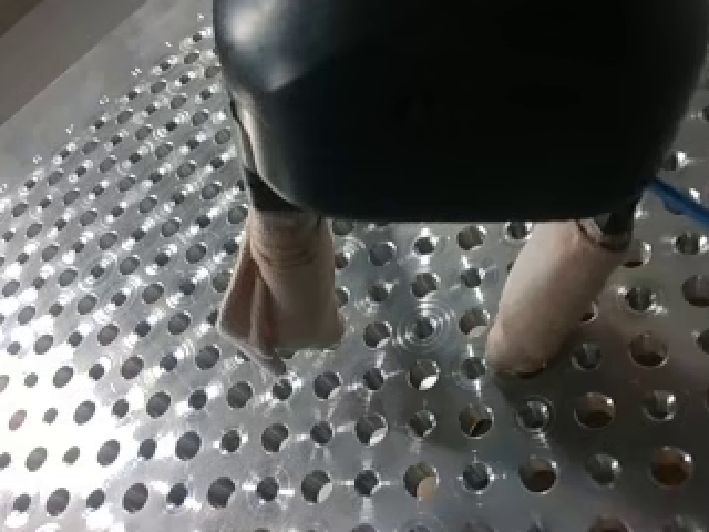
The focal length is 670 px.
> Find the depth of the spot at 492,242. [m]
approximately 0.193 m
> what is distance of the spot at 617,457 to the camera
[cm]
approximately 14.7 cm
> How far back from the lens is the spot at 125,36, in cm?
approximately 34.9 cm
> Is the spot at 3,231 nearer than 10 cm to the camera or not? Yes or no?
no
